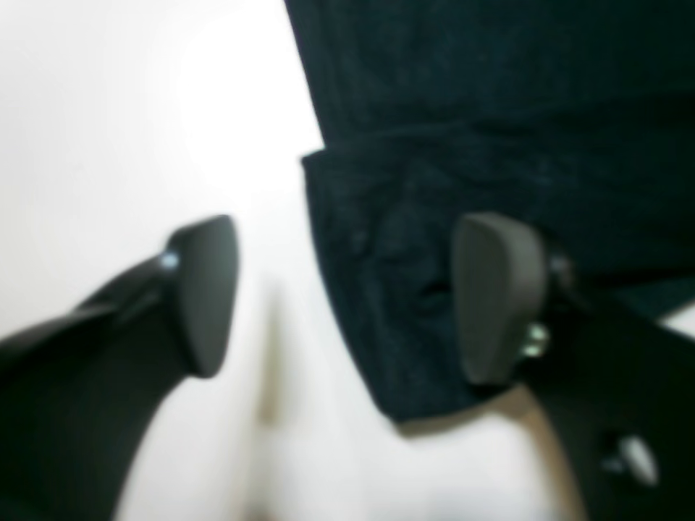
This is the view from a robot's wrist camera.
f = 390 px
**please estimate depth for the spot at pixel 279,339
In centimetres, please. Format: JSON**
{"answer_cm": 13.9}

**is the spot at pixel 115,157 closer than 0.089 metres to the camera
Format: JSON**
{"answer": false}

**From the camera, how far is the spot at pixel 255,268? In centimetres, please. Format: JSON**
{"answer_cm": 14.2}

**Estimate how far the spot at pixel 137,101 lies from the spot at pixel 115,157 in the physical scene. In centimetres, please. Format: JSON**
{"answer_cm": 2.4}

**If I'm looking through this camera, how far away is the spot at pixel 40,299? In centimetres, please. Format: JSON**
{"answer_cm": 17.8}

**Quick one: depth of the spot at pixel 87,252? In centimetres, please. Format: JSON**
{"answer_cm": 16.8}

